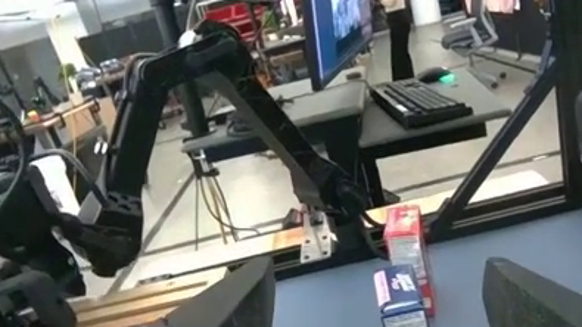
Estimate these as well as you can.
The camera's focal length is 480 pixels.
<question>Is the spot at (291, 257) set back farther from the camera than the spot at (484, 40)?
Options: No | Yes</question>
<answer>No</answer>
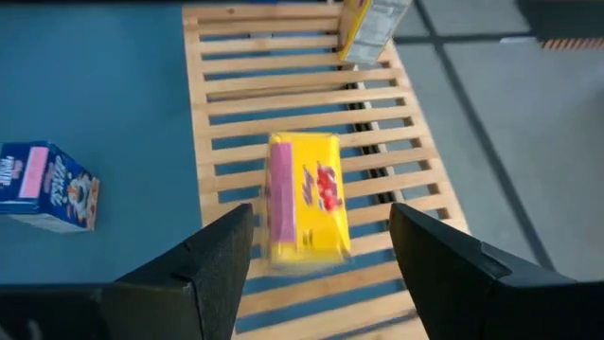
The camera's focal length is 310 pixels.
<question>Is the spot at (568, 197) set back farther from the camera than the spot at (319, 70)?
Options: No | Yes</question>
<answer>Yes</answer>
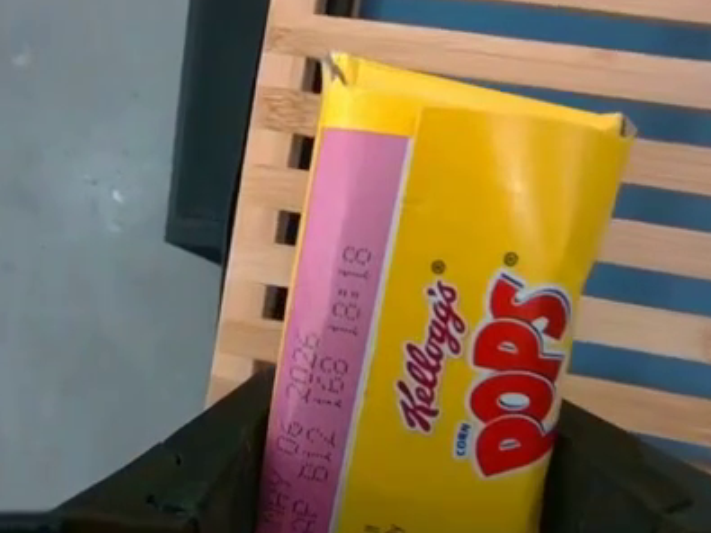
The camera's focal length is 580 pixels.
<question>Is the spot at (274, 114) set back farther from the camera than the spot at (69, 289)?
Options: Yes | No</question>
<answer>No</answer>
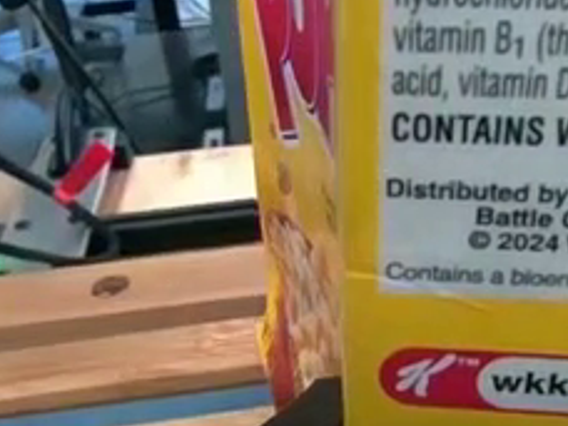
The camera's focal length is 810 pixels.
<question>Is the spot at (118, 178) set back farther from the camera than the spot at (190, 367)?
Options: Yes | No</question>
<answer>Yes</answer>
